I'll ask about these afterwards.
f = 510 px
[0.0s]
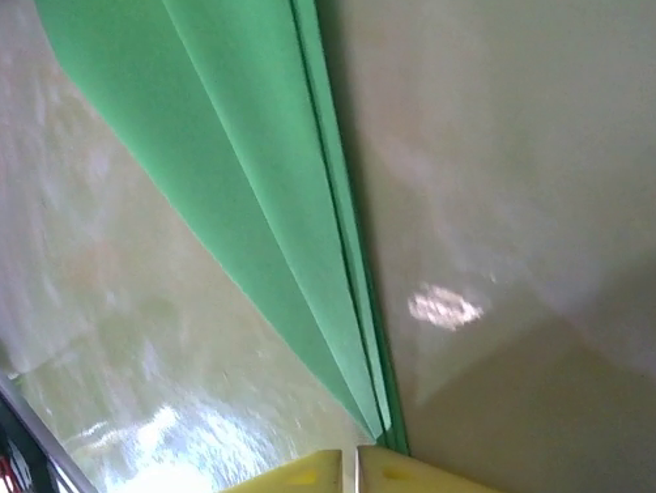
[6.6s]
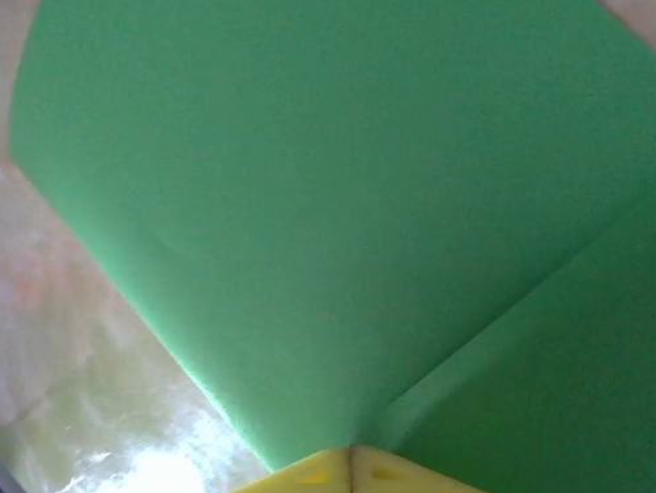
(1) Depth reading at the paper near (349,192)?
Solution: 88 mm
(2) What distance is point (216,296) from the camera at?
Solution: 111 mm
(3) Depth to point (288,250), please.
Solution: 97 mm
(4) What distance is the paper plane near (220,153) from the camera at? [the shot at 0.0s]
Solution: 99 mm
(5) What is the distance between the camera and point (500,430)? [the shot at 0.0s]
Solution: 69 mm
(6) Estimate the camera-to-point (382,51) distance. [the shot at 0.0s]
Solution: 67 mm
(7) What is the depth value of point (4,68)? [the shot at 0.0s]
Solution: 175 mm
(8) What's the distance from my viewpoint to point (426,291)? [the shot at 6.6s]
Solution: 84 mm
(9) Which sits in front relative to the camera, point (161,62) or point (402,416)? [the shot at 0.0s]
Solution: point (402,416)
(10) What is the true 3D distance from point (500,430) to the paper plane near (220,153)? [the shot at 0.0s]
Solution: 69 mm
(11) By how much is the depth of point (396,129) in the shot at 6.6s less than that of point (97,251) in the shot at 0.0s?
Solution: 78 mm
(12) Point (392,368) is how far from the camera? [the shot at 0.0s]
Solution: 80 mm
